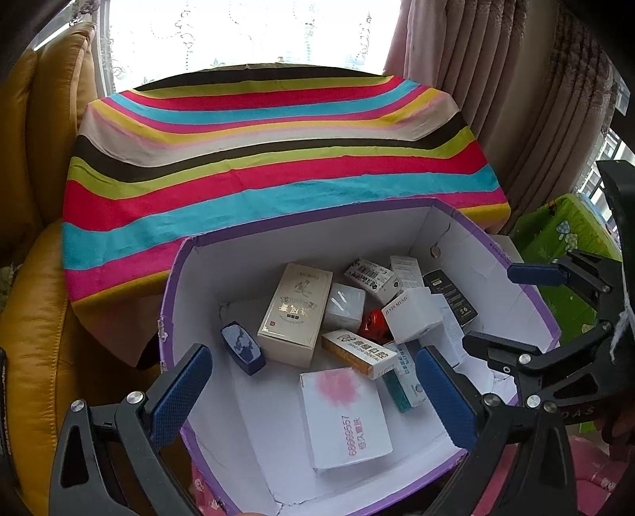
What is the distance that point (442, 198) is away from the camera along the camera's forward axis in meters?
0.337

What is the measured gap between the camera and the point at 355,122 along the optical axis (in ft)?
1.639

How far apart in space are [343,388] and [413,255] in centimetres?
21.3

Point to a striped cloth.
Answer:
[278,159]

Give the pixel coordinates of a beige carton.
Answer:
(296,314)

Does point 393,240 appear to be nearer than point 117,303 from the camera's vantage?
No

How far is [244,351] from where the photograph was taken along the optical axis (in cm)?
20.4

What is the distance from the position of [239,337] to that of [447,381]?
18.3 cm

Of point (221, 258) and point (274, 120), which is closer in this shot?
point (221, 258)

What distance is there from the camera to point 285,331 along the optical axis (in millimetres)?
196

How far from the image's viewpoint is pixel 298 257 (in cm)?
24.3

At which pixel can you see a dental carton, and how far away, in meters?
(357, 353), 0.188 meters

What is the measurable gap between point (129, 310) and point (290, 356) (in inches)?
7.16

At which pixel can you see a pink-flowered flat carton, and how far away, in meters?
(343, 413), 0.164 meters

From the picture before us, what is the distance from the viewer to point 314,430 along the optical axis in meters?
0.153

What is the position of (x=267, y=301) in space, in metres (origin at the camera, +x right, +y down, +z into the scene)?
(-0.051, 0.028, 0.263)

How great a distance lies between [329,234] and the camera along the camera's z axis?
0.781ft

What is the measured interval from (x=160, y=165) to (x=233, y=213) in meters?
0.210

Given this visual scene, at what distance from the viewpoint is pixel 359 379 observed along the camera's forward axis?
7.16 inches

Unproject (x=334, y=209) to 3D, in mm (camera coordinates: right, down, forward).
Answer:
(19, -62, 223)

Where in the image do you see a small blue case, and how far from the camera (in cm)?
[242, 347], 20.6 cm

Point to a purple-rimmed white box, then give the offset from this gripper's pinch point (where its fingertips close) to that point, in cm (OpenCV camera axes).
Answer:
[206, 286], offset (-10.2, -2.5, 8.7)
